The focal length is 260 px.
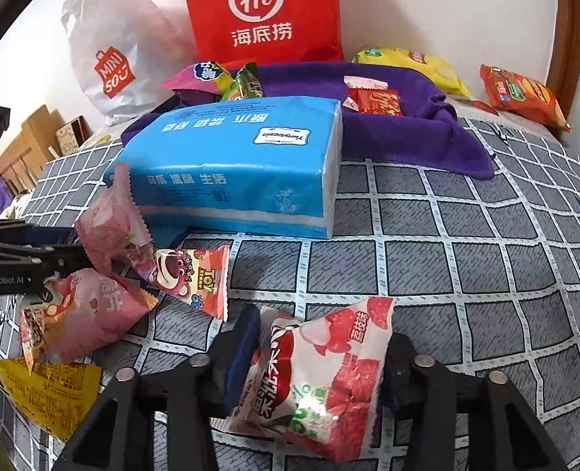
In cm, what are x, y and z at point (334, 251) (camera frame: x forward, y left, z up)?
(14.4, -2.5, -0.9)

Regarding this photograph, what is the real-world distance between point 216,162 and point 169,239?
0.077 meters

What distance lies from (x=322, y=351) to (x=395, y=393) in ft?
0.096

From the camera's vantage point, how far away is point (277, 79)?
0.334 m

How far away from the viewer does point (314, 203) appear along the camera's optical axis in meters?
0.124

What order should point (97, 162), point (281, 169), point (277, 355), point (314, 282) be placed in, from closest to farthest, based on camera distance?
point (277, 355), point (281, 169), point (314, 282), point (97, 162)

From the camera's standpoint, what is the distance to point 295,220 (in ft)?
0.457

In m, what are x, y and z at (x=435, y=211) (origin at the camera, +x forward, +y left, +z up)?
(0.154, -0.097, 0.017)

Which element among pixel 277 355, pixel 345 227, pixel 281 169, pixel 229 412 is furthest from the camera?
pixel 345 227

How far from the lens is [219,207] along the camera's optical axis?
0.475 feet

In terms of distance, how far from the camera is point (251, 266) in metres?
0.144

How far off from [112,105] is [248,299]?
1.617 feet

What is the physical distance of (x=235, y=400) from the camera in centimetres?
6.8

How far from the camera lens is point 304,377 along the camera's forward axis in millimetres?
76

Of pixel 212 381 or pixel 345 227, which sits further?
pixel 345 227

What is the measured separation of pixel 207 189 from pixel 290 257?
0.059 metres

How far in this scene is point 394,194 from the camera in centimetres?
16.8

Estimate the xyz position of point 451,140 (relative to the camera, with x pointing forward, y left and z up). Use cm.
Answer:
(16.3, -12.3, 7.5)

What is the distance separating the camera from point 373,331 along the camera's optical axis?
0.276ft

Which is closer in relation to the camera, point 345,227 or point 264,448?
point 264,448

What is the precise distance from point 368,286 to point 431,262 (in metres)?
0.040

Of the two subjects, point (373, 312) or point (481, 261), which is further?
point (481, 261)

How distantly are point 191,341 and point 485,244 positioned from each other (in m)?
0.181
